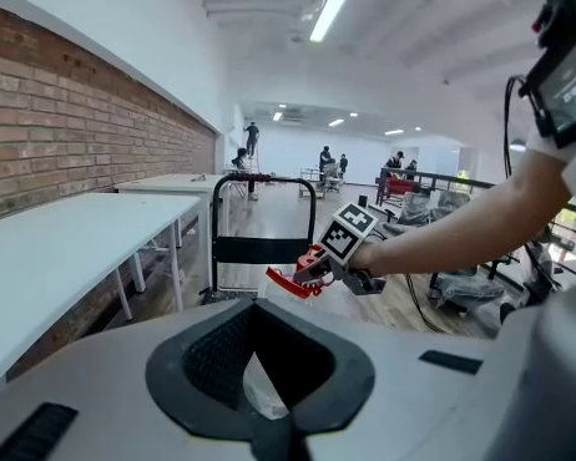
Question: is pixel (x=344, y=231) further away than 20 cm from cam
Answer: Yep

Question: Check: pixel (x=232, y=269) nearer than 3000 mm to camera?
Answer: Yep

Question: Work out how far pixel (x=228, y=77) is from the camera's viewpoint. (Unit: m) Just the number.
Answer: 2.630

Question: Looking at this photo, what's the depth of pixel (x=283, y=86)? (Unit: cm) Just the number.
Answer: 288.1

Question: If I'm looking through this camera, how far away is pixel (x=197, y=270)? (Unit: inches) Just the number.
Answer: 54.7

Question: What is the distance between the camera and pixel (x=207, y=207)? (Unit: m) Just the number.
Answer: 0.869

